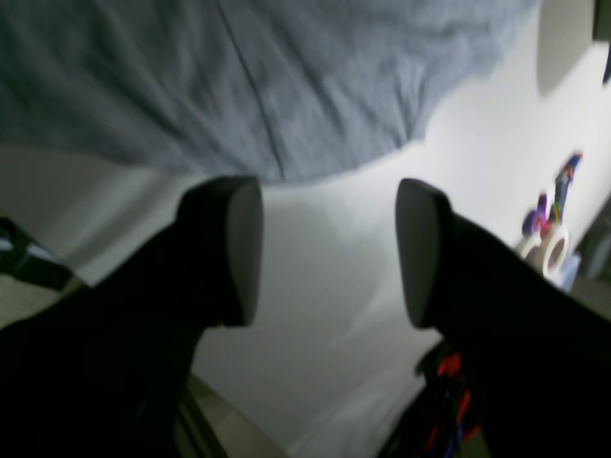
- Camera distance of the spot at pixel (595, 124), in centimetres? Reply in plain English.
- It's roughly 76.5 cm from the lens.
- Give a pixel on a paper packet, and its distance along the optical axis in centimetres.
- I can't see the paper packet here.
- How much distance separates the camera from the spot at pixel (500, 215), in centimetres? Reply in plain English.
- About 56.8 cm.
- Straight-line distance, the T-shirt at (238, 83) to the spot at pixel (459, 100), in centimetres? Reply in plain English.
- 26.6 cm
